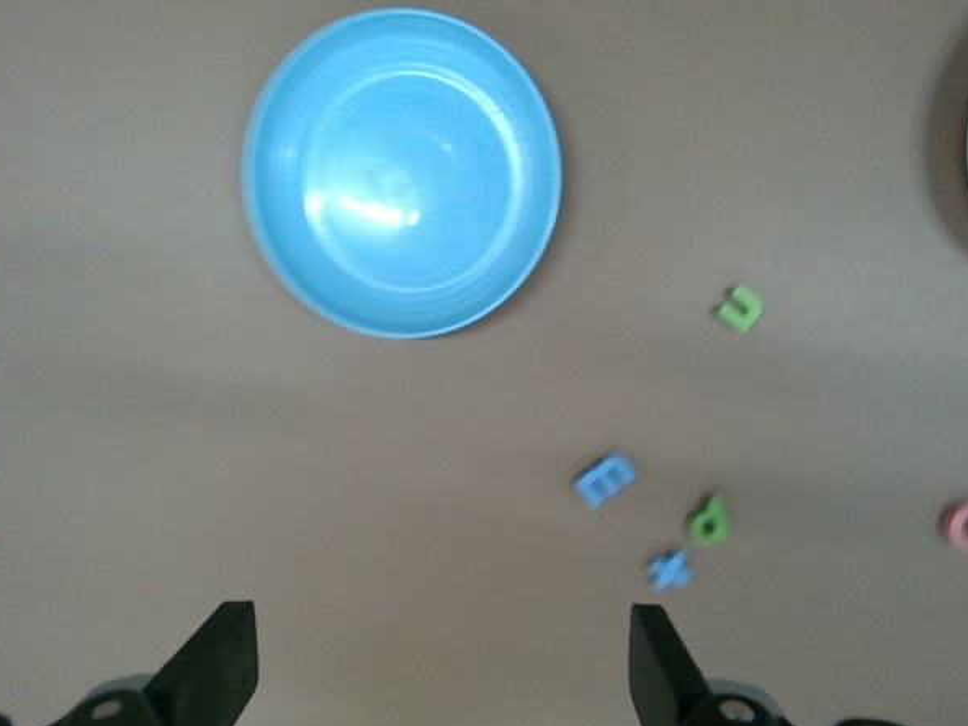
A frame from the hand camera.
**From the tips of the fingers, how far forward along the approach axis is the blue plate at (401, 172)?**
26.8 cm

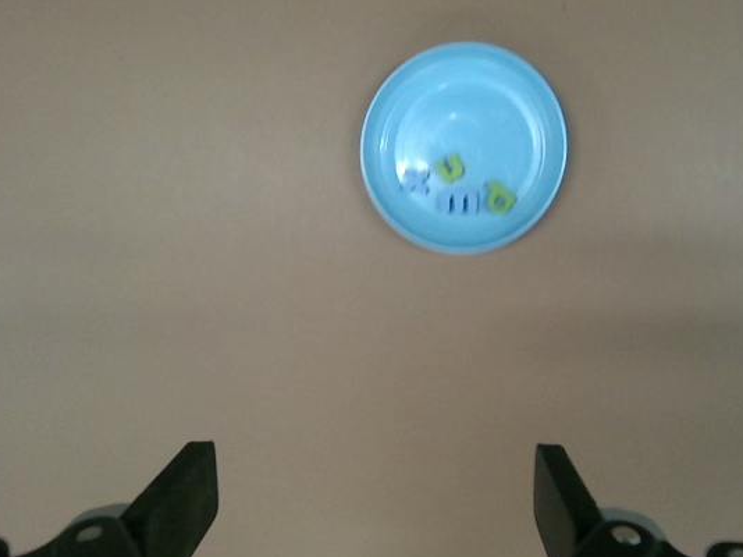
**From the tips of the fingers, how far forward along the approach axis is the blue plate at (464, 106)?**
39.0 cm

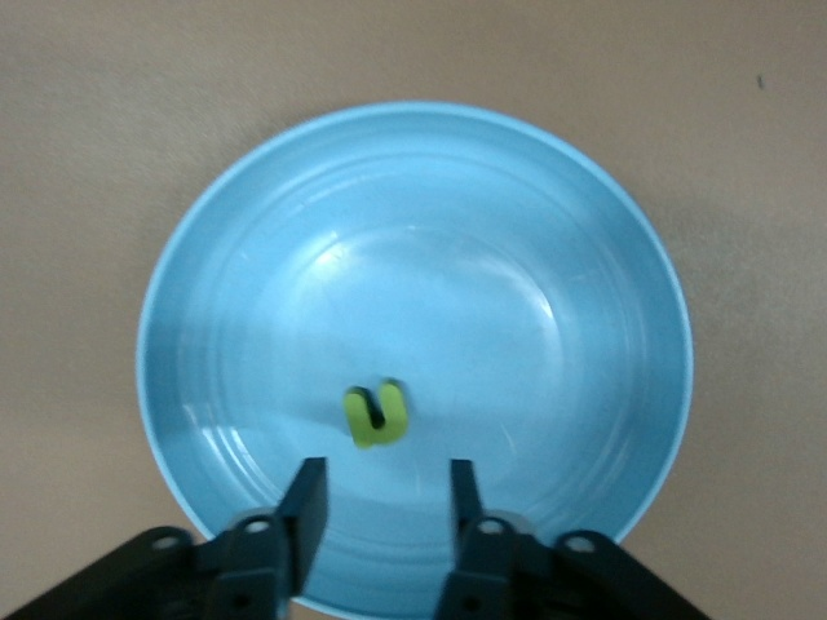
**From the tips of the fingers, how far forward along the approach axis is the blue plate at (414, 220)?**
3.0 cm

